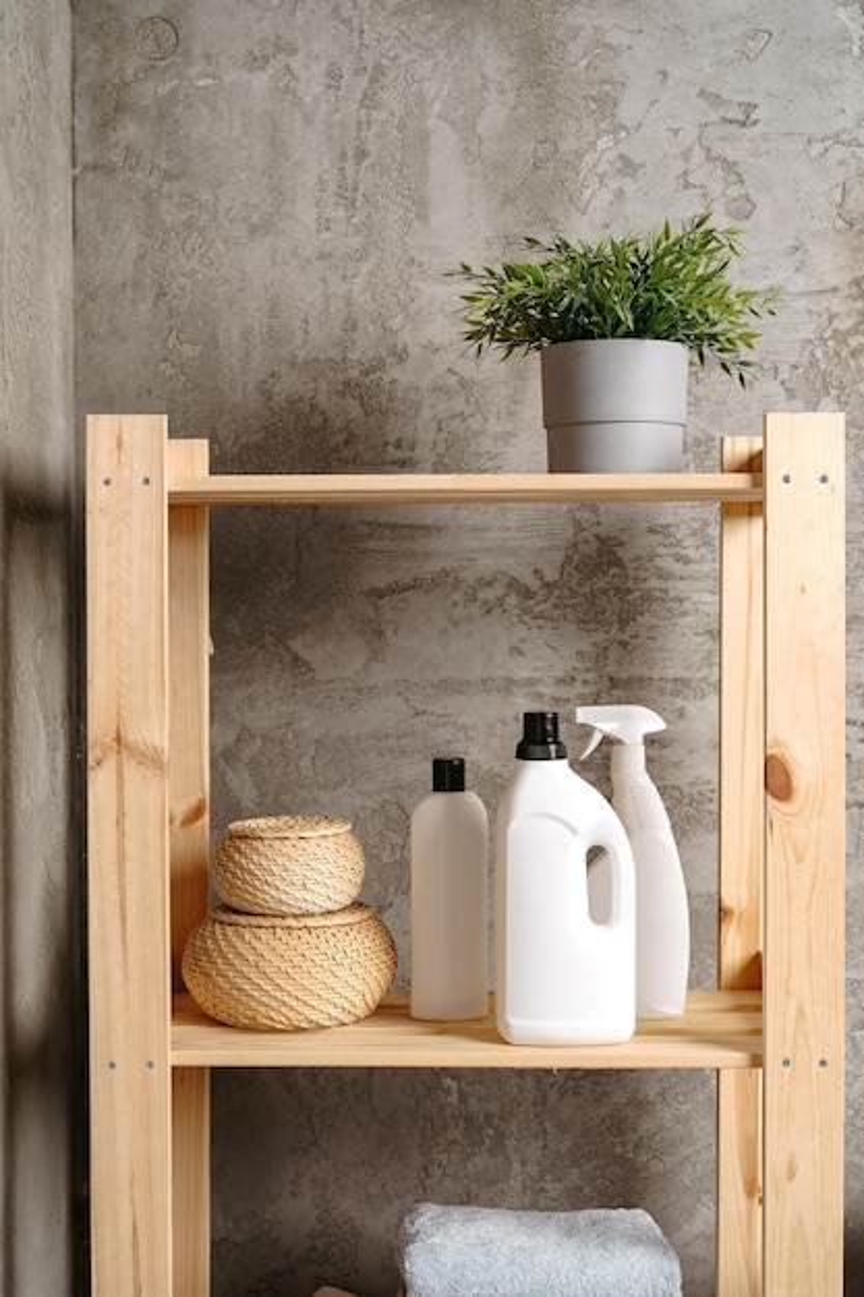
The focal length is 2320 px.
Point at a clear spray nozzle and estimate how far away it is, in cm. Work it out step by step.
Pixel: (618, 724)
Edge pixels: (579, 724), (664, 722)
Span in the image = √((664 − 579)² + (724 − 722)²) = 85 px
Real span ≈ 7.4 cm
Distance = focal length × real span ÷ span in the image = 2320 × 7.4 ÷ 85 = 202.0 cm
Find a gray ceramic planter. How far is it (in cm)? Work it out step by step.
Pixel: (614, 405)
Edge pixels: (543, 409), (686, 400)
Span in the image = √((686 − 543)² + (409 − 400)²) = 143 px
Real span ≈ 11.8 cm
Distance = focal length × real span ÷ span in the image = 2320 × 11.8 ÷ 143 = 191.4 cm
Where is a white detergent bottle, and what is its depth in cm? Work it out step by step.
Pixel: (554, 902)
Edge pixels: (541, 711), (570, 1043)
Span in the image = √((570 − 541)² + (1043 − 711)²) = 333 px
Real span ≈ 27.2 cm
Distance = focal length × real span ÷ span in the image = 2320 × 27.2 ÷ 333 = 189.5 cm
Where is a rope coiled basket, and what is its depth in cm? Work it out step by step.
Pixel: (289, 968)
Edge pixels: (183, 970), (394, 964)
Span in the image = √((394 − 183)² + (970 − 964)²) = 211 px
Real span ≈ 17.6 cm
Distance = focal length × real span ÷ span in the image = 2320 × 17.6 ÷ 211 = 193.5 cm
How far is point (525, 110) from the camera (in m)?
2.23
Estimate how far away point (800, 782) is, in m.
1.85
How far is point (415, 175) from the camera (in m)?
2.23
